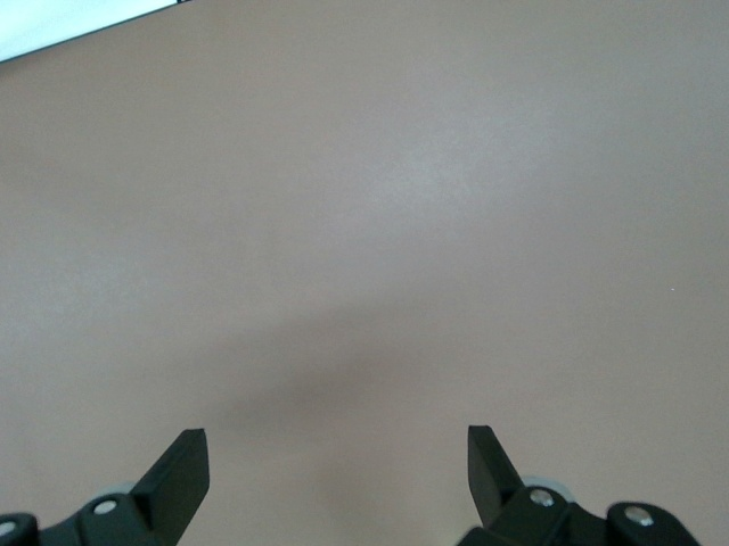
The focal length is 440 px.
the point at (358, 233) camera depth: 24.8 inches
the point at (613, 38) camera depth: 22.9 inches
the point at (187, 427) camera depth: 26.5 inches
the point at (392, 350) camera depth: 25.4 inches
